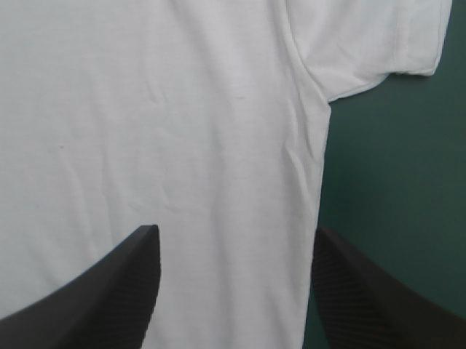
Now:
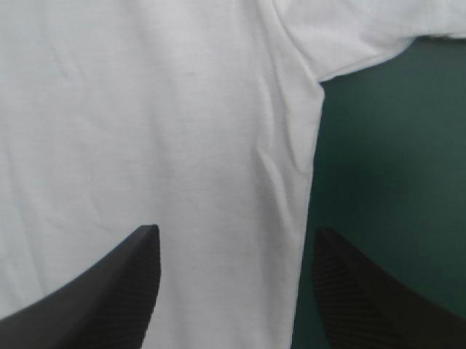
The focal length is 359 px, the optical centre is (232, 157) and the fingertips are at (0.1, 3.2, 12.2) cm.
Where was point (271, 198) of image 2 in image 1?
[295, 181]
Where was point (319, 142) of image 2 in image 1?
[328, 142]
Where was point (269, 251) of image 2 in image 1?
[294, 222]
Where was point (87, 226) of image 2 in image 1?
[158, 208]
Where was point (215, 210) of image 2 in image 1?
[255, 192]
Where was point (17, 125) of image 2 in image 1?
[113, 134]
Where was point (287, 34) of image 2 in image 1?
[307, 71]
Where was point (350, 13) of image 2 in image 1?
[346, 59]
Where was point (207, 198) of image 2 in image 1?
[250, 184]
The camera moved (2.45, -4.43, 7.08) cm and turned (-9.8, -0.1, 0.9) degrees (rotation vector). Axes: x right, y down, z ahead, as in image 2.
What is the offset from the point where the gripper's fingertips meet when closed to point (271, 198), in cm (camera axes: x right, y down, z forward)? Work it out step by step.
Same point in image 1: (295, 181)
Lens distortion: small
Without the rotation = (295, 181) rotated by (9.8, 0.1, -0.9) degrees = (296, 118)
Disparity in y = 118 − 198 = -80 px
Pixels from centre = 118 − 157 = -39 px
Depth = (focal length × move down − pixels from centre × move ahead) / disparity = (359 × (-4.43) − (-39) × 7.08) / (-80) = (-1590.37 − (-276.12)) / (-80) = -1314.25 / (-80) = 16.4 cm
Right of the camera = (x − centre x) × depth / focal length = (271 − 232) × 16.4 / 359 = 1.8 cm
Down from the camera = (y − centre y) × depth / focal length = (198 − 157) × 16.4 / 359 = 1.9 cm
Offset = (right, down, depth) − fingertips = (1.8, 1.9, 16.4) − (0.1, 3.2, 12.2) = (1.7, -1.3, 4.2) cm
If I closed now, would that point be between the fingertips? no
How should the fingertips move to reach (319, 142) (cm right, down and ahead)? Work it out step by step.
Same point in image 1: (328, 142)
Lens distortion: small
Without the rotation = (328, 142) rotated by (9.8, 0.1, -0.9) degrees = (330, 78)
Disparity in y = 78 − 142 = -64 px
Pixels from centre = 78 − 157 = -79 px
Depth = (focal length × move down − pixels from centre × move ahead) / disparity = (359 × (-4.43) − (-79) × 7.08) / (-64) = (-1590.37 − (-559.32)) / (-64) = -1031.05 / (-64) = 16.1 cm
Right of the camera = (x − centre x) × depth / focal length = (319 − 232) × 16.1 / 359 = 3.9 cm
Down from the camera = (y − centre y) × depth / focal length = (142 − 157) × 16.1 / 359 = -0.7 cm
Offset = (right, down, depth) − fingertips = (3.9, -0.7, 16.1) − (0.1, 3.2, 12.2) = (3.8, -3.9, 3.9) cm
If I closed now, would that point be between the fingertips? no
